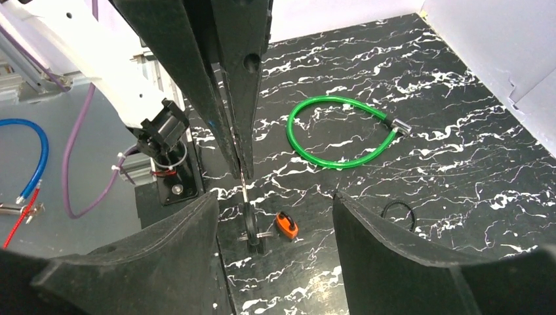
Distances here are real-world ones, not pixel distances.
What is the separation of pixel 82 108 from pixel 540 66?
0.976 metres

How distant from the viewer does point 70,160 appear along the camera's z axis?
56.1 centimetres

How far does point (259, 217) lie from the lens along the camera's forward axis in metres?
0.512

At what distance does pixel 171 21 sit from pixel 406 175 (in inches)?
21.53

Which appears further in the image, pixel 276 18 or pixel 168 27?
pixel 276 18

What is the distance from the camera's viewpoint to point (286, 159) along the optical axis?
1.881 feet

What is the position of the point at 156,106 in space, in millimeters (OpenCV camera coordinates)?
(-185, -81, 430)

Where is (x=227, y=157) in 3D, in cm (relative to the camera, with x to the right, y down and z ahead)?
(-3.0, -0.2, 16.8)

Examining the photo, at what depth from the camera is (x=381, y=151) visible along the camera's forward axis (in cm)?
58.6

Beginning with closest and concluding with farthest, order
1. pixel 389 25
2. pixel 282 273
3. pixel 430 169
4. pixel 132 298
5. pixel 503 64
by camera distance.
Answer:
pixel 132 298 < pixel 282 273 < pixel 430 169 < pixel 503 64 < pixel 389 25

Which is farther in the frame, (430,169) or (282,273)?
(430,169)

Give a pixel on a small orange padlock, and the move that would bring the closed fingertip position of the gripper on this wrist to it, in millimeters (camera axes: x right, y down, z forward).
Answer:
[286,225], offset (20, 88, 313)

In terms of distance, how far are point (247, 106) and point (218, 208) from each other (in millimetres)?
55

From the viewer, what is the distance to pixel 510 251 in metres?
0.490

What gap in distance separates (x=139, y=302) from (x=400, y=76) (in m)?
0.753

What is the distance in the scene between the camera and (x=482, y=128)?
62.2cm

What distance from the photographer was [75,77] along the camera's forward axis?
674mm

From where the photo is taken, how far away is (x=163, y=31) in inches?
4.23
